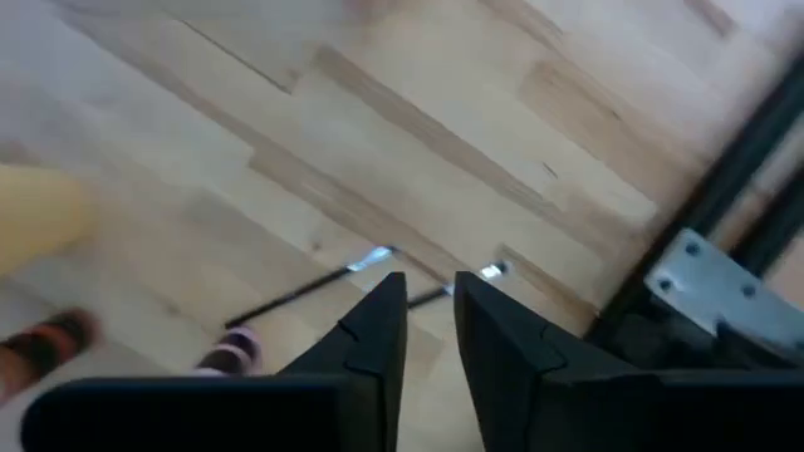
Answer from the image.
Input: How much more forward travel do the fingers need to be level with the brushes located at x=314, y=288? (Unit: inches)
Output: 6.7
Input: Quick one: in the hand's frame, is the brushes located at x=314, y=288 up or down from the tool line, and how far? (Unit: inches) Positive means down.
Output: 3.7
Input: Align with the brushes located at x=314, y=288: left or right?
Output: left
